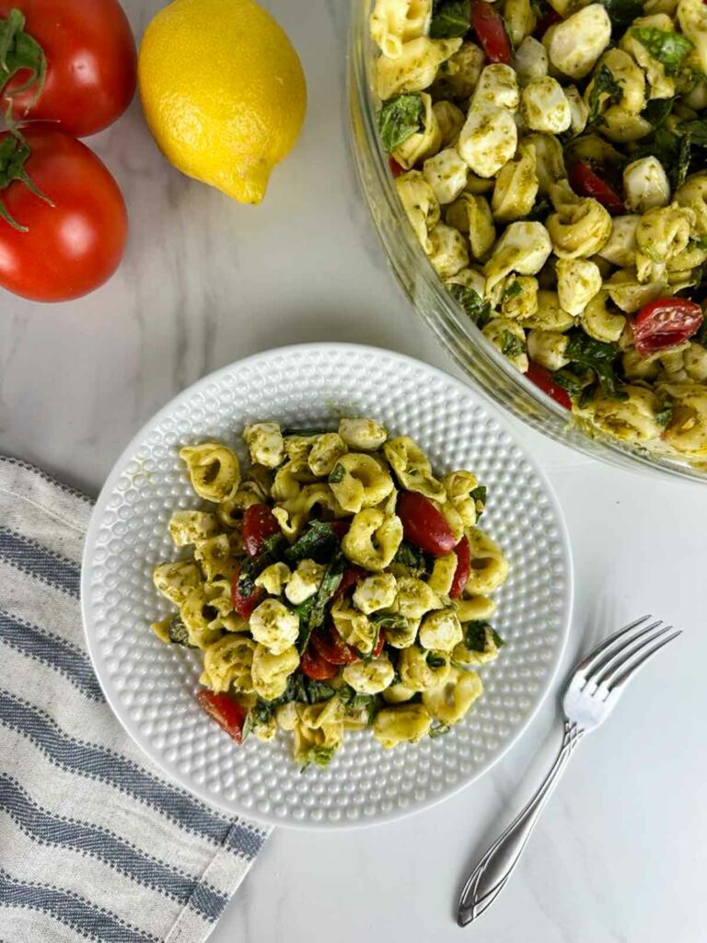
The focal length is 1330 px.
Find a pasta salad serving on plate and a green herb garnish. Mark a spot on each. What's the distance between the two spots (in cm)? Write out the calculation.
Pasta salad serving on plate: at (332, 586), depth ≈ 57.8 cm
Green herb garnish: at (400, 120), depth ≈ 52.8 cm
Gap across the image ≈ 19.1 cm
Depth gap = 57.8 - 52.8 = 5.0 cm
Straight-line distance = √(gap across the image² + depth gap²) = √(19.1² + 5.0²) = 19.7 cm
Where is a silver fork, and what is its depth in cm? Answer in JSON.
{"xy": [579, 720], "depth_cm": 64.3}
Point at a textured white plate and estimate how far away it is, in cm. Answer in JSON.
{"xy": [175, 672], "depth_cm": 60.7}
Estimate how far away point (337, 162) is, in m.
0.629
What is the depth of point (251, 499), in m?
0.597
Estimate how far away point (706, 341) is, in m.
0.537
